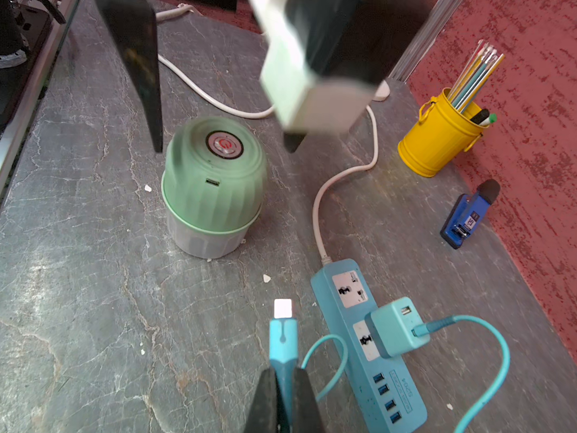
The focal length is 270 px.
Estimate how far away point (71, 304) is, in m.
0.22
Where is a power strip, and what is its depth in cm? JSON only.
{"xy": [365, 386], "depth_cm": 25.2}
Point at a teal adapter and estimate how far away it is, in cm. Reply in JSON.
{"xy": [396, 328], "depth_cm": 24.0}
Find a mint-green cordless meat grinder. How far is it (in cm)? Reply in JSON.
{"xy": [214, 193], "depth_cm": 20.1}
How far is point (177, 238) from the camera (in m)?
0.26
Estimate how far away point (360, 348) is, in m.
0.26
